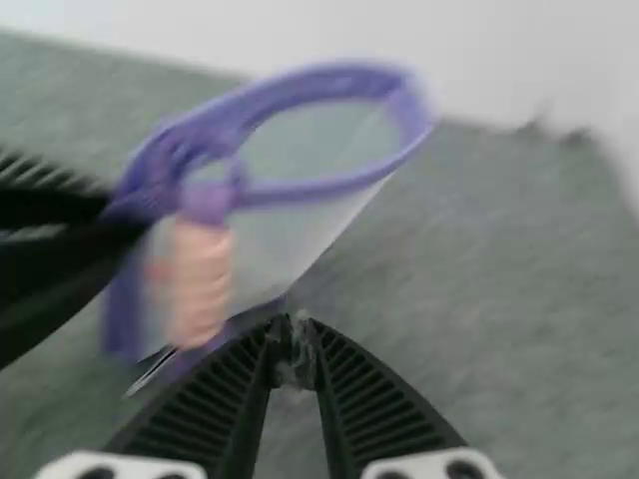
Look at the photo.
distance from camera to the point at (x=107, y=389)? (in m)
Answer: About 0.264 m
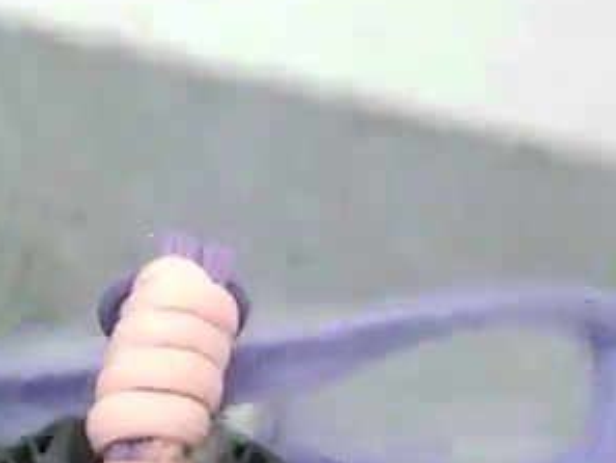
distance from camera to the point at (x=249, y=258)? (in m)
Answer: About 0.448 m
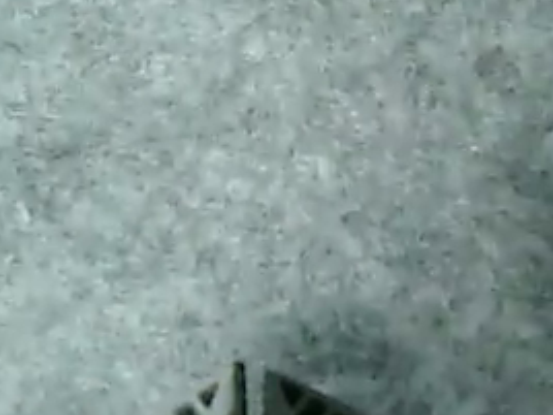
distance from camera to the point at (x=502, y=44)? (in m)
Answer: About 0.169 m
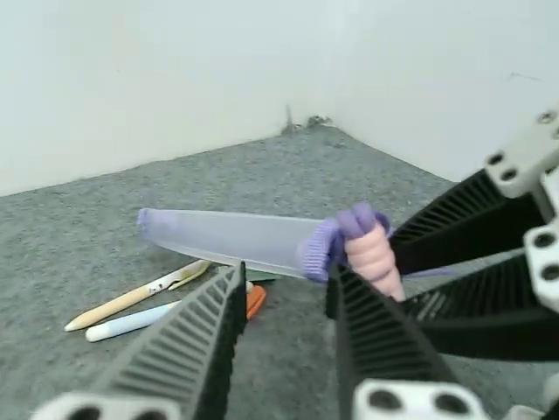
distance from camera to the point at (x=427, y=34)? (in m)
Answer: About 0.633 m
